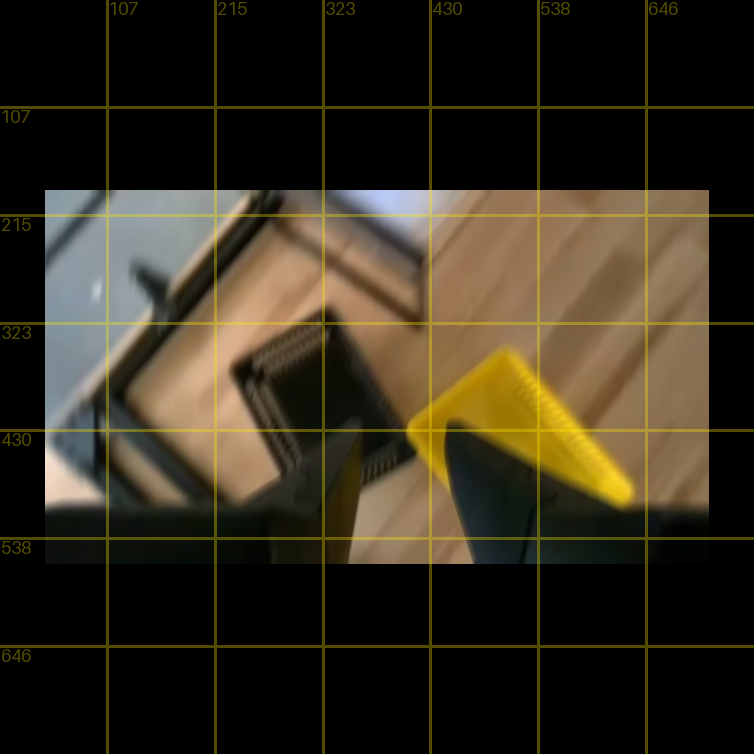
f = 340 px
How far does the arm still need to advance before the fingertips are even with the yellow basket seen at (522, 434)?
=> The yellow basket seen at (522, 434): 7.8 inches.
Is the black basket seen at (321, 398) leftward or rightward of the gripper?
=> Left, judging by the image.
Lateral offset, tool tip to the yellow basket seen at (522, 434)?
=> I'd say 5.2 inches right.
